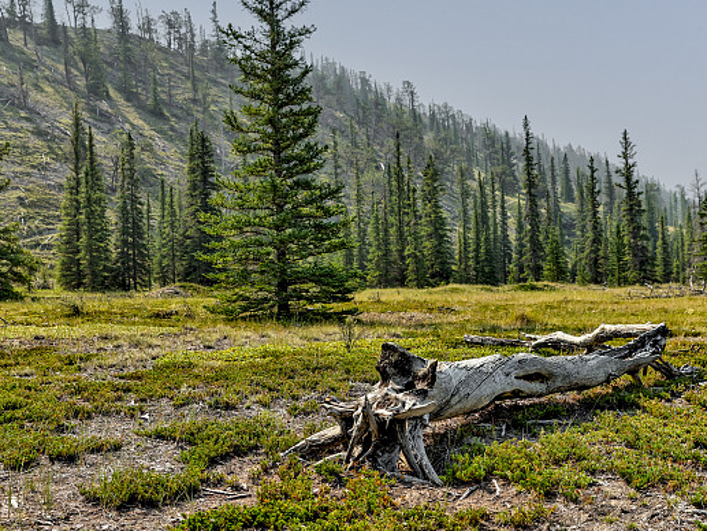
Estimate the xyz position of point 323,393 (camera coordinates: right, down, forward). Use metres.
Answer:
(-0.71, 2.87, 10.95)

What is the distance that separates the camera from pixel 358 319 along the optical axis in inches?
928

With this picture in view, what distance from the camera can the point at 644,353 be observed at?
11.2m

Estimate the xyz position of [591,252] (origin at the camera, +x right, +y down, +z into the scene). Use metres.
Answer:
(34.19, -1.86, 74.19)

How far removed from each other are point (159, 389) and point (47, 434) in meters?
3.10

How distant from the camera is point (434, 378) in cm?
769

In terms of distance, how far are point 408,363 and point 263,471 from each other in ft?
9.13

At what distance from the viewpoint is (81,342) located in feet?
53.9

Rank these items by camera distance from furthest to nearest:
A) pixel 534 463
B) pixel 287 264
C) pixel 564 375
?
pixel 287 264 → pixel 564 375 → pixel 534 463

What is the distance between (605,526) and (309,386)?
690 centimetres

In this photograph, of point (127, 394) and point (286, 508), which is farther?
point (127, 394)

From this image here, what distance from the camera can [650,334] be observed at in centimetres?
1155

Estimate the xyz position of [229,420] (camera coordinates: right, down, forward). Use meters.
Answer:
(-2.41, 2.98, 9.21)

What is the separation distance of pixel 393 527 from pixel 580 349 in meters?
10.1

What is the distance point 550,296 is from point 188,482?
37977mm

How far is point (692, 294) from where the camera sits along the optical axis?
37872mm

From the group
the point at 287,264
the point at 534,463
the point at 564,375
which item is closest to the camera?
the point at 534,463

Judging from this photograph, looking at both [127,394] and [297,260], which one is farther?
[297,260]

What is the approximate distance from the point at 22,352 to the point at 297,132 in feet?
48.6

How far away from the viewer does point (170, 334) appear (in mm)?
18714

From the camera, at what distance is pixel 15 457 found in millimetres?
6877

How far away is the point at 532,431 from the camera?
28.2ft

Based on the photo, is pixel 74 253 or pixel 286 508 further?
pixel 74 253
